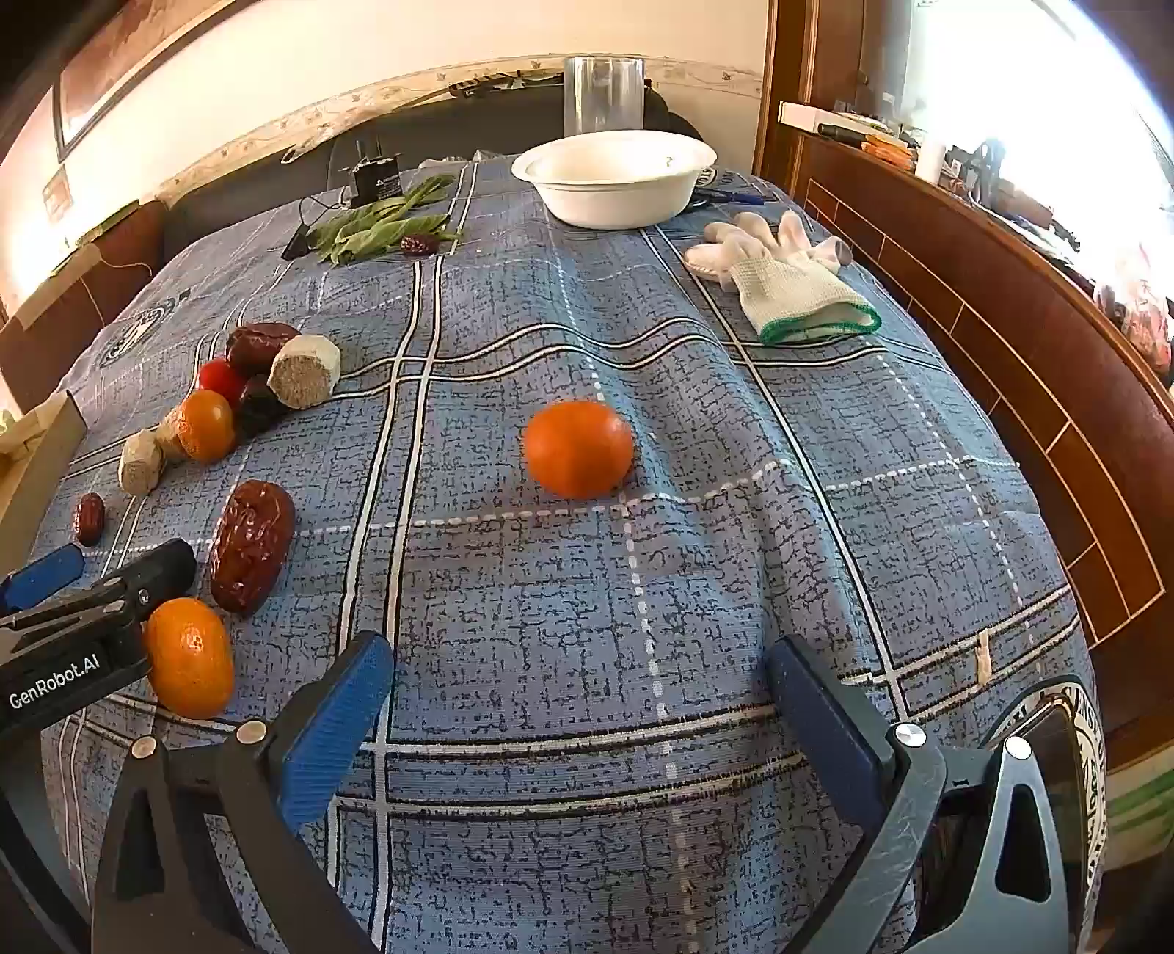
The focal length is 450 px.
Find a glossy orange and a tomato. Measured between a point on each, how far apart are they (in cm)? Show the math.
Glossy orange: pixel (577, 445), depth ≈ 12.5 cm
Tomato: pixel (218, 376), depth ≈ 15.4 cm
Difference across the image ≈ 17.4 cm
Depth difference = 15.4 − 12.5 = 2.9 cm
Straight-line distance = √(difference across the image² + depth difference²) = √(17.4² + 2.9²) = 17.6 cm
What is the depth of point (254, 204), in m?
0.897
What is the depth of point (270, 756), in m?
0.056
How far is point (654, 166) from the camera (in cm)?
29.1
